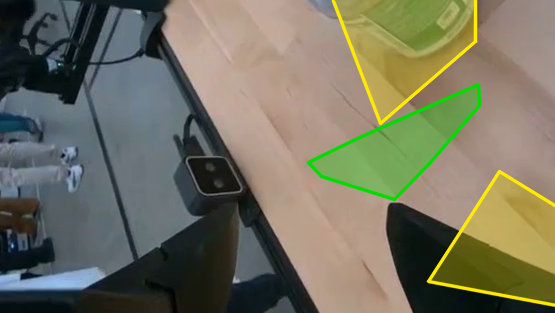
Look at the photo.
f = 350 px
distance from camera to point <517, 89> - 18 centimetres
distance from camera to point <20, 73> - 61 centimetres
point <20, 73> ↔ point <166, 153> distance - 137 centimetres
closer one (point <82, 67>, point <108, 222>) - point <82, 67>
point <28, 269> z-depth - 323 centimetres
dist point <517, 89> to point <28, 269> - 405 centimetres
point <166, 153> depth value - 197 centimetres
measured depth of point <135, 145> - 224 centimetres
